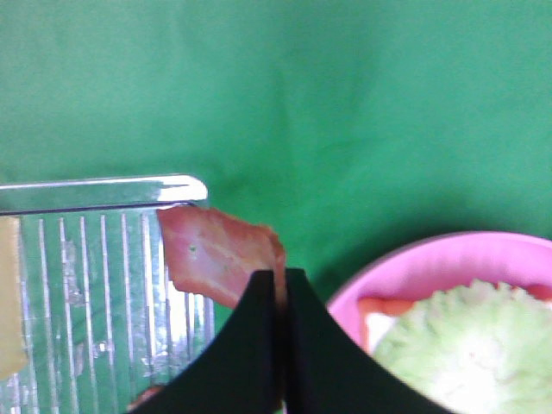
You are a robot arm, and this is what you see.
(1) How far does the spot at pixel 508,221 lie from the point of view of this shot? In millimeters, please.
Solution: 257
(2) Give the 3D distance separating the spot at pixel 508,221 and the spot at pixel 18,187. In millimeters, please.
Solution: 281
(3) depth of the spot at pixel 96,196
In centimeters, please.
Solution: 23.8
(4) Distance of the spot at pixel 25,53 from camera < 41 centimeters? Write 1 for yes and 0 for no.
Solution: 1
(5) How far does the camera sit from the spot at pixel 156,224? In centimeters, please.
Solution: 24.2
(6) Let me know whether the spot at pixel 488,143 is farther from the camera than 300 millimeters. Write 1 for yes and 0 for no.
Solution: 0
